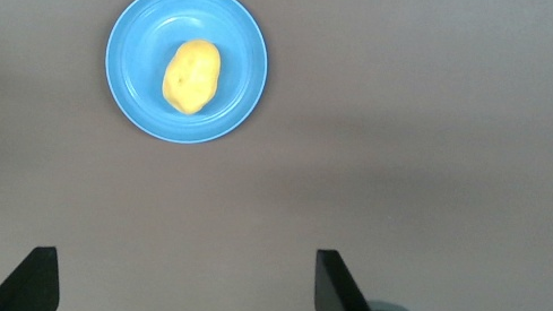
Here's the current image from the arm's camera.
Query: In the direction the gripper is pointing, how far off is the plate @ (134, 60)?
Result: around 15.7 inches
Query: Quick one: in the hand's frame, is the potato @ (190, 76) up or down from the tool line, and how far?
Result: up by 1.8 inches
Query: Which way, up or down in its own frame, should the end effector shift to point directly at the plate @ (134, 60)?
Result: up
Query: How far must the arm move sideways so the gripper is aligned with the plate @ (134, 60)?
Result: left by 3.7 inches
